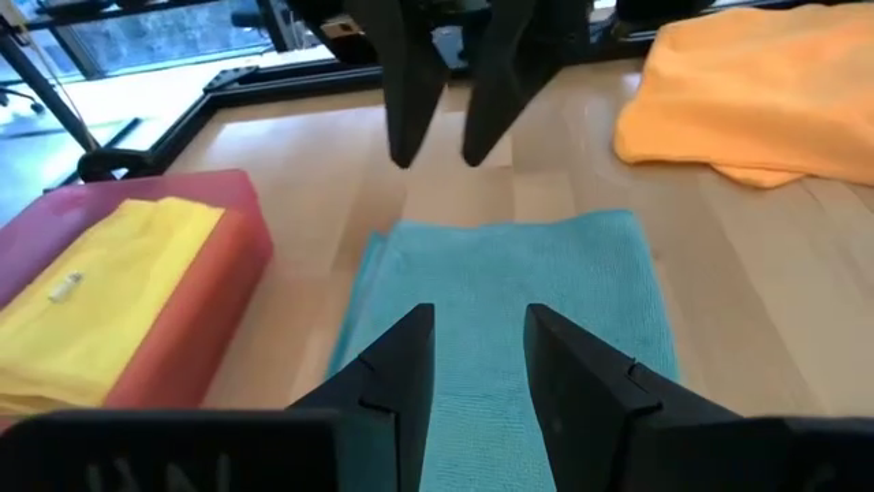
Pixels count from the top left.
What forward advance puts the fingertips level with the towel at (505, 268)? Answer in metres. Roughly is fine. Format: JSON
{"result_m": 0.19}
is the towel at (505, 268) left of the jaws
Format: JSON
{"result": false}
